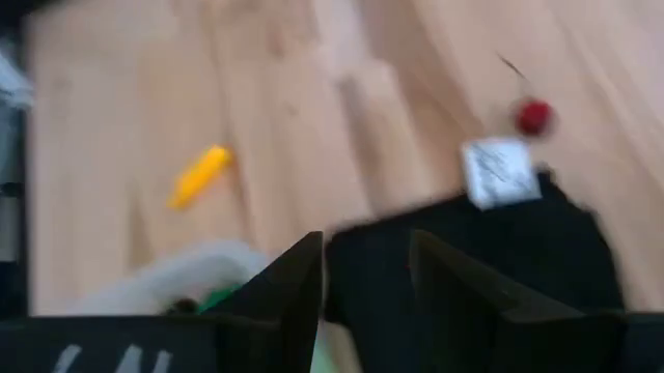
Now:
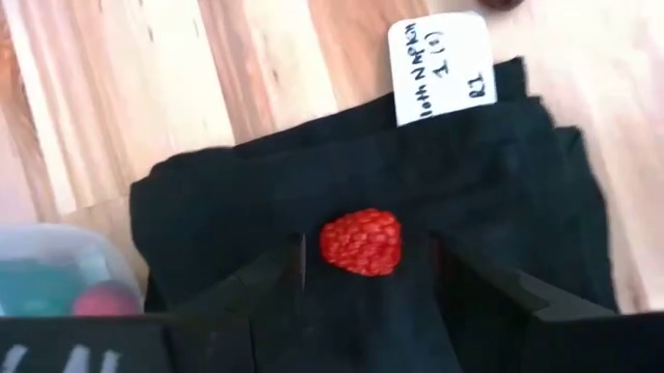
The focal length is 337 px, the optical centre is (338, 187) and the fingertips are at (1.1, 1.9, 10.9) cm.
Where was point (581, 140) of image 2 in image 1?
[595, 219]
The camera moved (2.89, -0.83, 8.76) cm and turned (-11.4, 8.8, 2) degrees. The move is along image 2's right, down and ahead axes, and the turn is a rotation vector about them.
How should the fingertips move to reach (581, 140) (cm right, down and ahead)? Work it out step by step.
Match in image 1: (595, 219)
Lens distortion: small
Corrected for the turn = (595, 219) rotated by (11.4, -8.8, -2) degrees = (522, 144)
Disparity in x = 522 - 581 = -59 px
Pixels from centre = 522 - 338 = 184 px
Depth = (focal length * move right - pixels from centre * move ahead) / disparity = (337 * 2.89 - 184 * 8.76) / (-59) = (973.93 - 1611.84) / (-59) = -637.91 / (-59) = 10.8 cm
Right of the camera = (x - centre x) * depth / focal length = (581 - 338) * 10.8 / 337 = 7.8 cm
Down from the camera = (y - centre y) * depth / focal length = (140 - 187) * 10.8 / 337 = -1.5 cm
From the fingertips = (right, down, depth) - fingertips = (7.8, -1.5, 10.8) - (1.1, 1.9, 10.9) = (6.7, -3.4, -0.1) cm
Between the fingers? no
